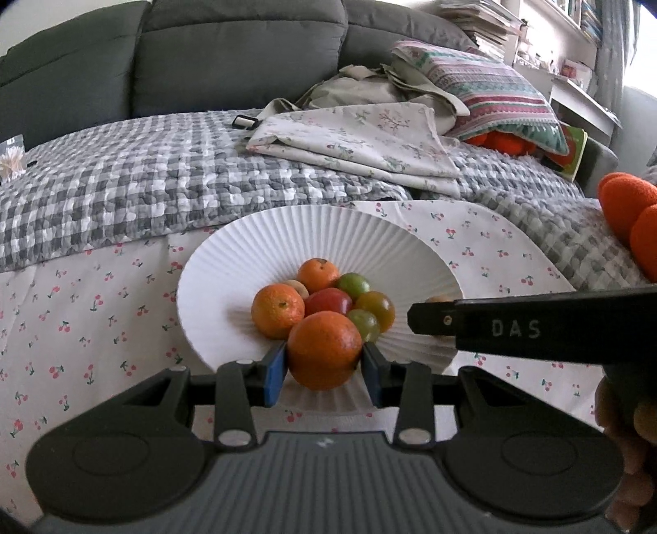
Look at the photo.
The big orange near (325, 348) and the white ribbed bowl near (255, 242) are 6 inches apart.
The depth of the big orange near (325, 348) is 5 inches.
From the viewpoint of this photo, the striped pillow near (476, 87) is 19 inches away.
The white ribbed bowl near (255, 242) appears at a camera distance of 10 inches.
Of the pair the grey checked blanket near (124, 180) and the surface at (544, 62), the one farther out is the surface at (544, 62).
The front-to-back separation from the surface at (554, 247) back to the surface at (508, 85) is 7 inches.
